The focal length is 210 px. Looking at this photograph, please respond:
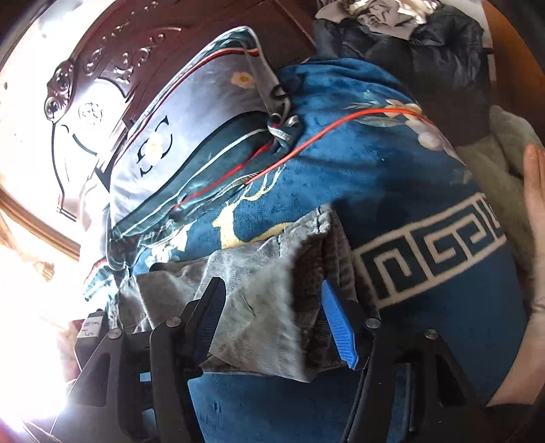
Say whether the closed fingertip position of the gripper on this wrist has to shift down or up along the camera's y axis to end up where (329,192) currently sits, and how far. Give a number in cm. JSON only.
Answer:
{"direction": "up", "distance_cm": 7.6}

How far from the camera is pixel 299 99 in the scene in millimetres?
323

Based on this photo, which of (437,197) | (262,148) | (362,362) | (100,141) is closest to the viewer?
(362,362)

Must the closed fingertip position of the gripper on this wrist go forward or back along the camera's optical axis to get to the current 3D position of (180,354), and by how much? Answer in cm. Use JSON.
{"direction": "back", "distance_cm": 6.8}

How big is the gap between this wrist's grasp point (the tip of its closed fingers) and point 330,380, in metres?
0.11

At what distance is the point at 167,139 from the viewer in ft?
1.34

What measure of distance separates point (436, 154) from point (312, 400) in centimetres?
28.5

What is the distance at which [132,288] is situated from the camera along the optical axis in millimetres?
377

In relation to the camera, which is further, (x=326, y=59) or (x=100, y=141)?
(x=100, y=141)

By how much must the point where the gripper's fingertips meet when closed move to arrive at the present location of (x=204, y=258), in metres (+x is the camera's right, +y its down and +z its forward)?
(-0.109, 0.014, 0.195)

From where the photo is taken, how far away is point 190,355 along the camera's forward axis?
6.2 centimetres

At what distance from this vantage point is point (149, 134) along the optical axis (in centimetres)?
44.8

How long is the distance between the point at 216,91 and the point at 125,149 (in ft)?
1.35

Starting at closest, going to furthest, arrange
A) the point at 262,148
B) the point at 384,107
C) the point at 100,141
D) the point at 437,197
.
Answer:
the point at 437,197 < the point at 384,107 < the point at 262,148 < the point at 100,141

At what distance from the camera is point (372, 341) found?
0.07 metres

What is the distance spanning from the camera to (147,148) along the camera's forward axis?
0.46 m

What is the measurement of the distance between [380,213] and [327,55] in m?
0.39

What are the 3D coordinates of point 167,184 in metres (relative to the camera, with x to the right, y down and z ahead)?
(-0.243, -0.100, 0.443)

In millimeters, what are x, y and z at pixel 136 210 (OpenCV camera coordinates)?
(-387, -49, 512)

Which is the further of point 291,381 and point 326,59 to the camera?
point 326,59

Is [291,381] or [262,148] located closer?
[291,381]

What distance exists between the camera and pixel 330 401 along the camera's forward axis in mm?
130

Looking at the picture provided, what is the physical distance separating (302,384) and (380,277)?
0.12 m

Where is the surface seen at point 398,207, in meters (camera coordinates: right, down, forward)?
(0.121, -0.019, 0.172)

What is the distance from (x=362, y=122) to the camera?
8.93 inches

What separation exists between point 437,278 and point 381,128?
18.4cm

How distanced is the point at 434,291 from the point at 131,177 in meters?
0.68
